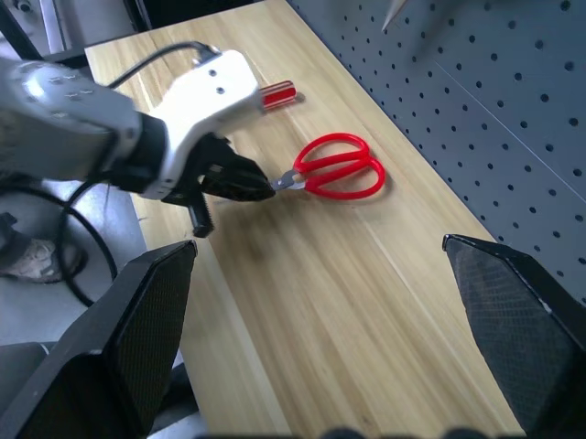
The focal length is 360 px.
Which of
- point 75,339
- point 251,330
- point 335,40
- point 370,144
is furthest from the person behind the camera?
point 335,40

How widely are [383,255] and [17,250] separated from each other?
969 mm

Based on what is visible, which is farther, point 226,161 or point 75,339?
point 226,161

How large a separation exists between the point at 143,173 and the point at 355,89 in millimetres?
295

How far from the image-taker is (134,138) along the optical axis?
0.22 metres

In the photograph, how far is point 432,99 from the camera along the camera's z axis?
1.091 feet

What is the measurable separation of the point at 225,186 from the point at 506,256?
0.754 ft

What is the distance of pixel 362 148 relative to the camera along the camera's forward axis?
375 mm

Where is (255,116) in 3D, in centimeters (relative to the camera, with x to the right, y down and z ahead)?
(-2.3, -7.1, 24.6)

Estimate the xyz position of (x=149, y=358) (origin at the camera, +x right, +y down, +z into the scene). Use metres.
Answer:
(-0.028, 0.028, 0.071)

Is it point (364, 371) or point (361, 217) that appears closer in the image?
point (364, 371)

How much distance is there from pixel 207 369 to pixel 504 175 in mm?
280

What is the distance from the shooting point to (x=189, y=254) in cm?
10.0

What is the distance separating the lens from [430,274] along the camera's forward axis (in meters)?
0.31

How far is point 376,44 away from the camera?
1.236 ft

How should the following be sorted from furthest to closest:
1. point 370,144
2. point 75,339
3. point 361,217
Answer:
point 370,144 > point 361,217 > point 75,339

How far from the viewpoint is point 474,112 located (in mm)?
293

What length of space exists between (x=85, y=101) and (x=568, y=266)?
349 mm

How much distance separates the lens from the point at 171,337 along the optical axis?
0.08 m

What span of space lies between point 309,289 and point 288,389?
0.08 m

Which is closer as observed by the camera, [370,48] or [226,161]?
[226,161]

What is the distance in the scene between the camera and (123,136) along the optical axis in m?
0.21

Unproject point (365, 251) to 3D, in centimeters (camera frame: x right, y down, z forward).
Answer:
(6.8, 2.8, 32.2)
